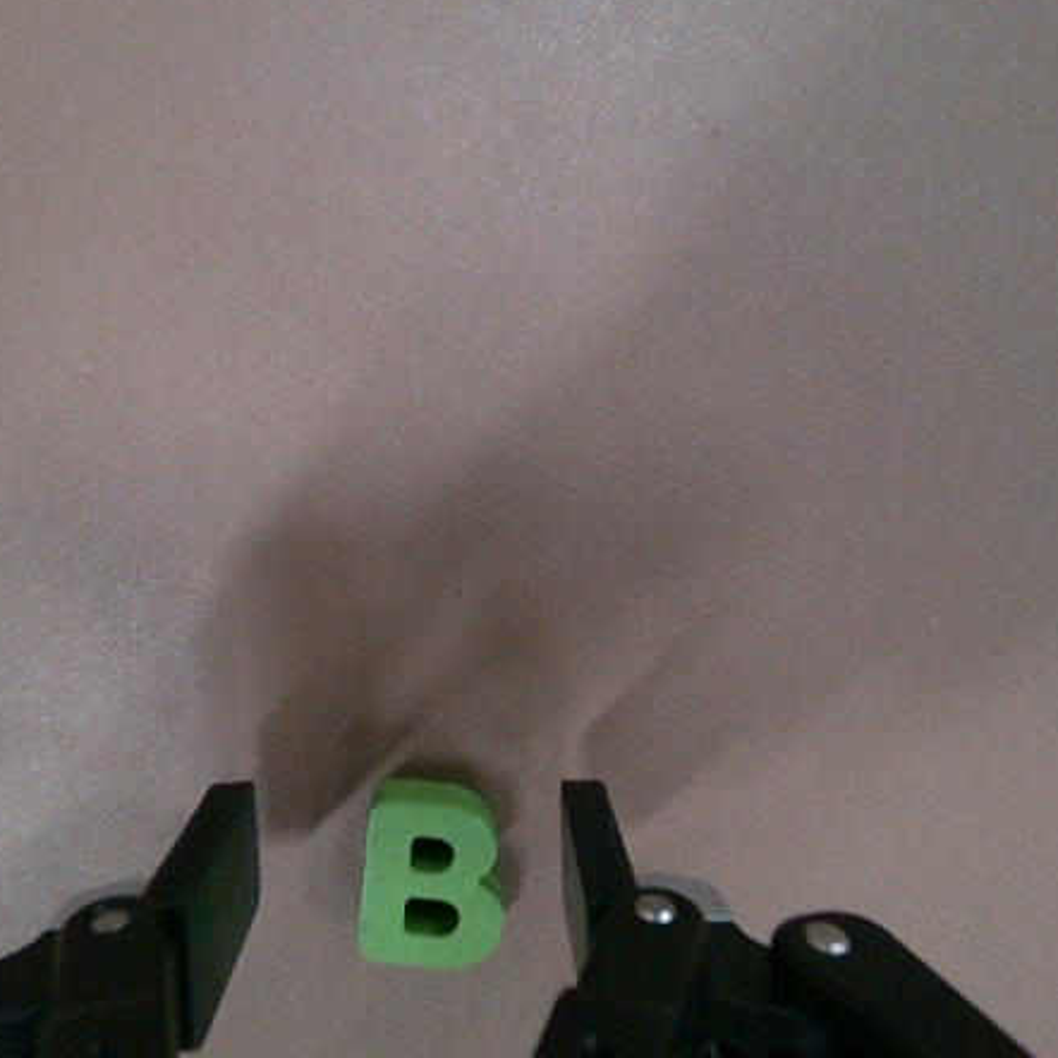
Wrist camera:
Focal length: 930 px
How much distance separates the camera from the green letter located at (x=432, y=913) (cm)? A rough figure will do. 16 cm
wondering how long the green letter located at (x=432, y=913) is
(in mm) 32 mm
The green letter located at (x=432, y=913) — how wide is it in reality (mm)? 23 mm
